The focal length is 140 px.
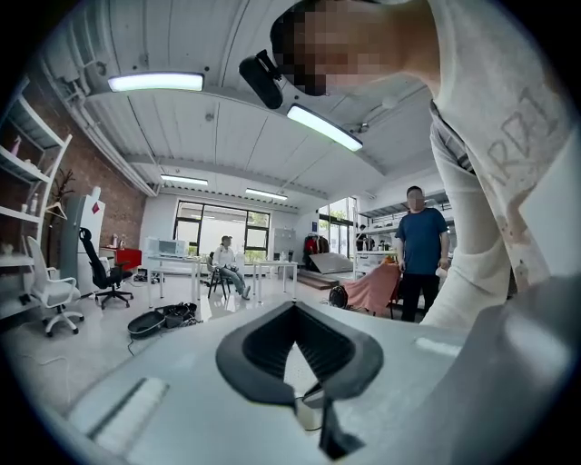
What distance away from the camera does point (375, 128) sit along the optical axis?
162.7 cm

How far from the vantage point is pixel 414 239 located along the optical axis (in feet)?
3.905

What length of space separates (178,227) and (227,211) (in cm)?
188.6

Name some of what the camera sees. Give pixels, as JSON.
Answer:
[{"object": "blue shirt", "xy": [423, 244]}]

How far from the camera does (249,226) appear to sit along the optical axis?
16.862 feet

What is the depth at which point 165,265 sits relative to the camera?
2.498m

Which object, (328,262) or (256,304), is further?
(328,262)

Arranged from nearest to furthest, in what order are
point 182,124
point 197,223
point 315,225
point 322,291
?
point 182,124, point 322,291, point 197,223, point 315,225

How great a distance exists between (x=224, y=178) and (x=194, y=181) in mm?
868

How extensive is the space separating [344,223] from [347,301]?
17.344 feet

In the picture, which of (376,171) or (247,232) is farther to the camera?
(247,232)

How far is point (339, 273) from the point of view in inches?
177.03

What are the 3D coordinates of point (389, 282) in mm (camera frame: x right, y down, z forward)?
(1118, 566, 1326)

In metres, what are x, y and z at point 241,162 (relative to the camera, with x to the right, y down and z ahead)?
(-1.126, -1.605, 2.772)

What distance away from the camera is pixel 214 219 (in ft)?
15.115

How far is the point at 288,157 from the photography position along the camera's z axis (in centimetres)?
261.9

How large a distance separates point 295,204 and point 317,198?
3.883 ft

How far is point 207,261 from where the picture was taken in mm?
2427
